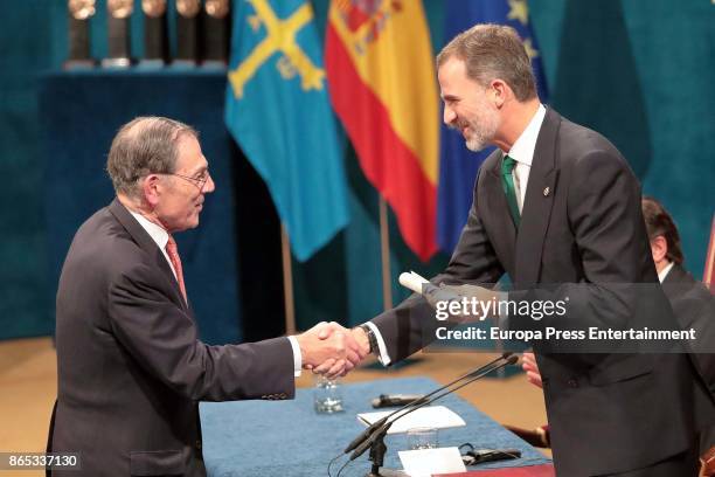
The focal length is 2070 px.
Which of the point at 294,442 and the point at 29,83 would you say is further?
the point at 29,83

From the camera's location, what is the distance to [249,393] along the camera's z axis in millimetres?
5375

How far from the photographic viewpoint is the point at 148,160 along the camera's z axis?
539cm

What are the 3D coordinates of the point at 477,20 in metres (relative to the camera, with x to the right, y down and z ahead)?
(0.75, -1.36, 12.90)

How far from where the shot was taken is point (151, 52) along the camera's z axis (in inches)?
575

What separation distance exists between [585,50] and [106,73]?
3.28m

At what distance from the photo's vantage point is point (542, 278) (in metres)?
4.95

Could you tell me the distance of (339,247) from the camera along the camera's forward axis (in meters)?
16.5

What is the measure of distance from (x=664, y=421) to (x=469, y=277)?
4.36ft

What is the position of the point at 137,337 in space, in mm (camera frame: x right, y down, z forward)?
(-537, 241, 5043)

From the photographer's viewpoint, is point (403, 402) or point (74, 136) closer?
point (403, 402)

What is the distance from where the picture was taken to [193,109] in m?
14.3

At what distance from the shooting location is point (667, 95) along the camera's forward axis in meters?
13.0

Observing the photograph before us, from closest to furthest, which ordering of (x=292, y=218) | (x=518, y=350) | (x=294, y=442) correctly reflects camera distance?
1. (x=518, y=350)
2. (x=294, y=442)
3. (x=292, y=218)

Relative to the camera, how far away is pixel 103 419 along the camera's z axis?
5.18 m

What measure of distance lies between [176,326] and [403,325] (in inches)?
56.2

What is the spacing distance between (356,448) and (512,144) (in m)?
0.97

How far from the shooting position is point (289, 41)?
44.5ft

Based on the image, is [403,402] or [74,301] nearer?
[74,301]

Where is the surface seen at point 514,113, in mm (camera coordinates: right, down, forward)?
(393, -311, 5172)

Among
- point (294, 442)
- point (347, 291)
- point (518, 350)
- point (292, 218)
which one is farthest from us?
point (347, 291)

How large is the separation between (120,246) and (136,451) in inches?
20.4

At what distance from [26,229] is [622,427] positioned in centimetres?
1290
